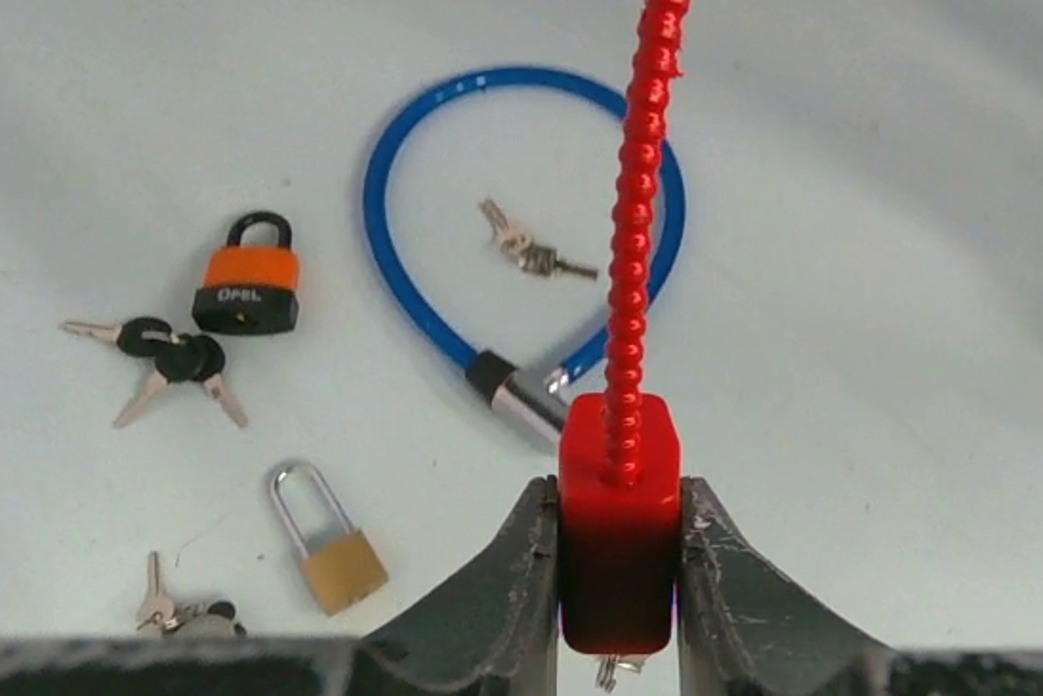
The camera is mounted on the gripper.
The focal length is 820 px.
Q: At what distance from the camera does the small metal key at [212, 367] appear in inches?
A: 15.6
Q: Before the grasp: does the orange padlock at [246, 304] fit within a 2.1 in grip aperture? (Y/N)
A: Y
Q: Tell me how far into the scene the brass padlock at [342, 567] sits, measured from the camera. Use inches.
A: 14.0
